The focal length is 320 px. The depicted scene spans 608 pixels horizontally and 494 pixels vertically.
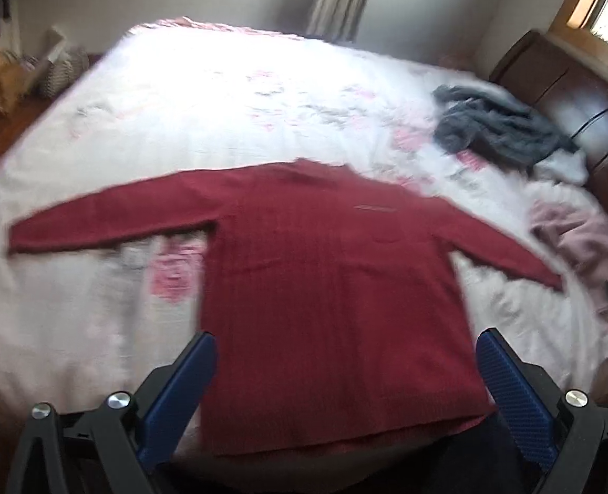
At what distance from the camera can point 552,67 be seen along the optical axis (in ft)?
3.587

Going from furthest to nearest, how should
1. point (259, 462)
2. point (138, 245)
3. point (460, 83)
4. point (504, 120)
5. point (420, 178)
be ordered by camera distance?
point (460, 83), point (504, 120), point (420, 178), point (138, 245), point (259, 462)

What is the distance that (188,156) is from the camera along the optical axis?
687mm

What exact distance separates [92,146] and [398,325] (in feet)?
2.511

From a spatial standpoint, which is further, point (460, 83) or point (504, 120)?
point (460, 83)

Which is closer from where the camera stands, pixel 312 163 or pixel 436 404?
pixel 436 404

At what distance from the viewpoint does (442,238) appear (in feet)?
2.139

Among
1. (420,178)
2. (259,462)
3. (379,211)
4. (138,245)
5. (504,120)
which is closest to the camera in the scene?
(259,462)

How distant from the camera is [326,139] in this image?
0.855 m

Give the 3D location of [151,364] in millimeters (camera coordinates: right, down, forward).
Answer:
(-210, 157, 382)

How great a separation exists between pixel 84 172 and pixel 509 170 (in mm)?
1227

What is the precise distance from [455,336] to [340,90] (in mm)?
927

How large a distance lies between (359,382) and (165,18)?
7.489ft

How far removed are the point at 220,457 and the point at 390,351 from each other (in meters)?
0.300

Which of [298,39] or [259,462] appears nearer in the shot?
[259,462]

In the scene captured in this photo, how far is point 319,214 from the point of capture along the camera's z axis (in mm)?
629

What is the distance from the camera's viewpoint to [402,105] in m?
1.078

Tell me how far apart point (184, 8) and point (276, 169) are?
1.769 m

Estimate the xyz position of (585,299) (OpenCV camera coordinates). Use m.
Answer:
(0.723, 0.146, 0.598)

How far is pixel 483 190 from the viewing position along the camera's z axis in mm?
823

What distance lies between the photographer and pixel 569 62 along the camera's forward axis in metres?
0.994

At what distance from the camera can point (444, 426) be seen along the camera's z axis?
39.7 cm

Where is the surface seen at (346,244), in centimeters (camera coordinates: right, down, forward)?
(7.8, -0.4, 59.2)
